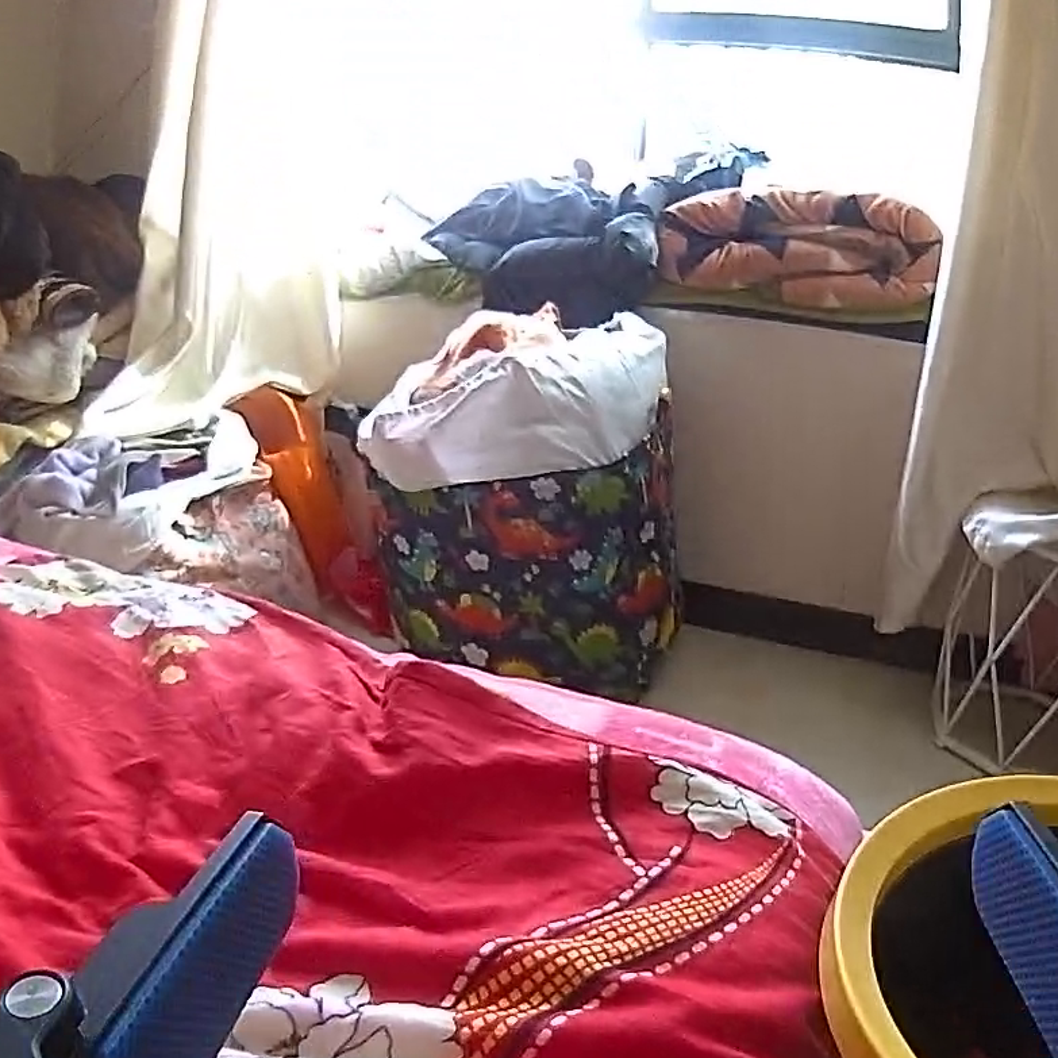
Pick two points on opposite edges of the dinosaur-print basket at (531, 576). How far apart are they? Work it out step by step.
Physical size ≈ 50.7 cm
Opposite edges: (385, 577), (675, 544)
Size in pixels = √((675 − 385)² + (577 − 544)²) = 292 px
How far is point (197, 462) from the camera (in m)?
1.373
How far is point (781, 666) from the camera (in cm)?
160.5
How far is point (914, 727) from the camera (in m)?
1.425
